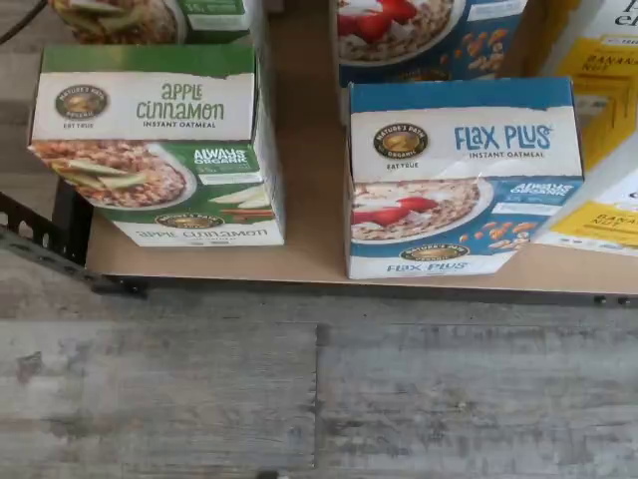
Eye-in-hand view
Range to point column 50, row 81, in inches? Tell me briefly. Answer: Roughly 13.5 in from the viewpoint.
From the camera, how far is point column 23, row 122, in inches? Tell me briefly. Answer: It's roughly 25.6 in from the lens.
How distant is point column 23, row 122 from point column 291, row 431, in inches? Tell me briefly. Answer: That's roughly 17.0 in.
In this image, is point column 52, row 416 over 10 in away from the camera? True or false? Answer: true
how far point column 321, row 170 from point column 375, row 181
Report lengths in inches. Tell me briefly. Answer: I get 8.7 in.
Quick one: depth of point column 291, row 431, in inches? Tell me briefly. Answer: Roughly 22.2 in.
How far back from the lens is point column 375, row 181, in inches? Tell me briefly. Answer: Maybe 12.7 in.
